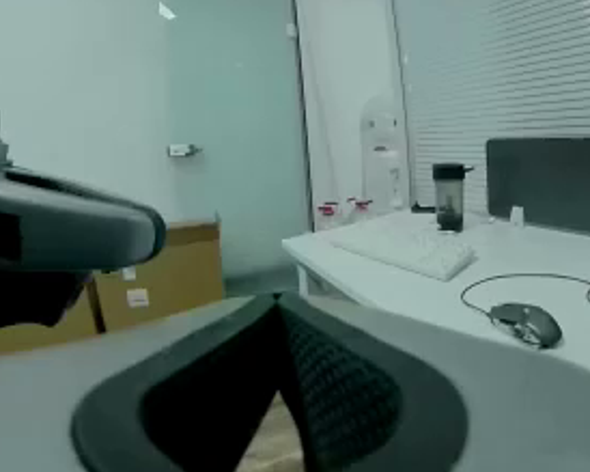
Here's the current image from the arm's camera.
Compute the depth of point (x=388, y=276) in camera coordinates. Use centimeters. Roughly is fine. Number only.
72

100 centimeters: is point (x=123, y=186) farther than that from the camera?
Yes

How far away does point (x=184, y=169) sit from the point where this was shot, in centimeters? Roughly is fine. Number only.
198

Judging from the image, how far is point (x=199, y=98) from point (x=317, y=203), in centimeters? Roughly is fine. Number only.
109

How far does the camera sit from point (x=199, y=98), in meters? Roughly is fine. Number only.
1.87

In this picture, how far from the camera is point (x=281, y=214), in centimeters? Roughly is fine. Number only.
220

